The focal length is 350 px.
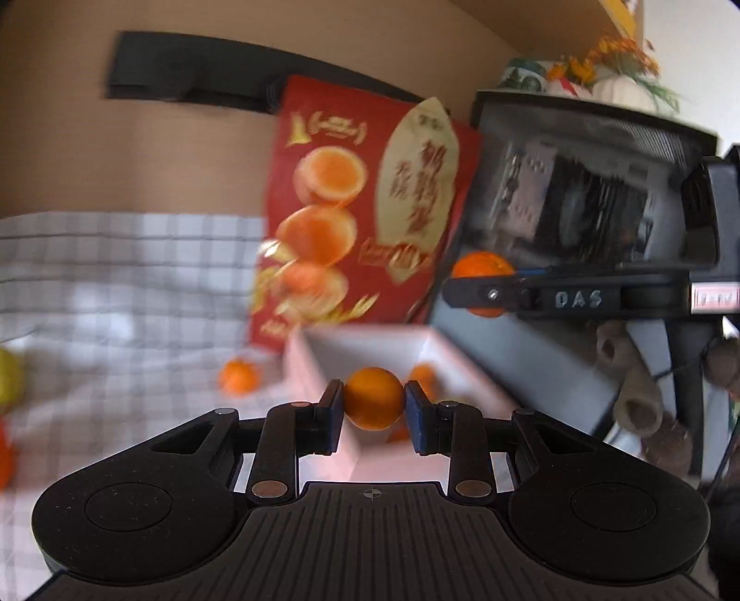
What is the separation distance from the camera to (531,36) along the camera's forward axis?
0.432 metres

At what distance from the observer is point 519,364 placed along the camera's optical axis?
417 millimetres

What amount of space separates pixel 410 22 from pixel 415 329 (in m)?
0.468

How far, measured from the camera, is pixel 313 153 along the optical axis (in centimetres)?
35.8

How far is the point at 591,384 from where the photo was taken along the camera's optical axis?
32.9cm

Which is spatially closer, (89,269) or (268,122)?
(89,269)

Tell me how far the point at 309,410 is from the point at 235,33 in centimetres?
43.8

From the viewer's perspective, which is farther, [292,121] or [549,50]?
[549,50]

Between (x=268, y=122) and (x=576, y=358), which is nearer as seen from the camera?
(x=576, y=358)

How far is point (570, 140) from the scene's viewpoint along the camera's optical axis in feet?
1.143

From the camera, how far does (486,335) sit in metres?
0.463

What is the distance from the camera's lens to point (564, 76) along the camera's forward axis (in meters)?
0.417

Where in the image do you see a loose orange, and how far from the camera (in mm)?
[238,377], 341 mm

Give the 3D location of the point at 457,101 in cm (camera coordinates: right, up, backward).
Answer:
(14.5, 34.3, -49.6)

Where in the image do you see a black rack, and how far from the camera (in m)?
[601,194], 0.388 m

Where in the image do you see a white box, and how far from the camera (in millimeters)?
(365, 340), 433 millimeters

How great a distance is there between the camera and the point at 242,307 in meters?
0.450

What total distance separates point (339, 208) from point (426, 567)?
1.238ft

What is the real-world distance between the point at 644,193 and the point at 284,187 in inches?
19.45

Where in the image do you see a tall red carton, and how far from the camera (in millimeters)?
(370, 208), 395 millimeters

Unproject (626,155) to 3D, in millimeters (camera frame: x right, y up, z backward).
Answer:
(371, 218, -366)
